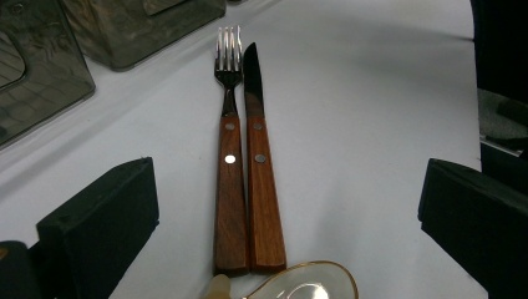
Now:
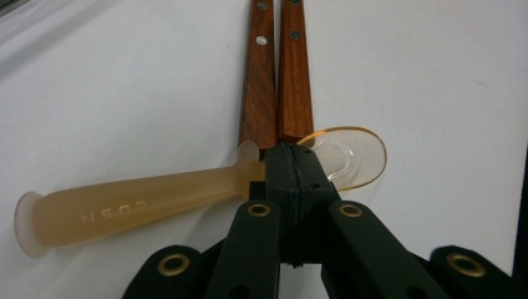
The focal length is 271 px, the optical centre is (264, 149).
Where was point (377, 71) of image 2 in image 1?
[335, 170]
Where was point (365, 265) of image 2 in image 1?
on the gripper
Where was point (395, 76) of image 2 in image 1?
[352, 173]
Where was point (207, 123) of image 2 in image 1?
[178, 235]
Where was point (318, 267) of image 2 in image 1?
out of view
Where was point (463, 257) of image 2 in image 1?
on the gripper
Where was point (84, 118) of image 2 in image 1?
hidden
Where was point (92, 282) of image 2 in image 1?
out of view
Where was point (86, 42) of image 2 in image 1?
[74, 165]
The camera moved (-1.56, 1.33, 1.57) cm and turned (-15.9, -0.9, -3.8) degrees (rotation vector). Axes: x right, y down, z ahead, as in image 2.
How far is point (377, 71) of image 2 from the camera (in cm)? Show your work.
Match in image 1: (335, 170)
Lens distortion: small
Corrected for the turn = (335, 170) rotated by (15.9, 0.9, 3.8) degrees = (342, 99)
Parallax in x = 342 - 377 = -35 px
Pixels from centre = 342 - 264 = 78 px
Depth = (focal length * move right - pixels from centre * move ahead) / parallax = (271 * (-1.56) - 78 * 1.57) / (-35) = (-422.76 - 122.46) / (-35) = -545.22 / (-35) = 15.6 cm
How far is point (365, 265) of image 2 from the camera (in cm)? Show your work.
Match in image 1: it moves with the camera, so can't triangulate
Depth by eye ~ 5.2 cm
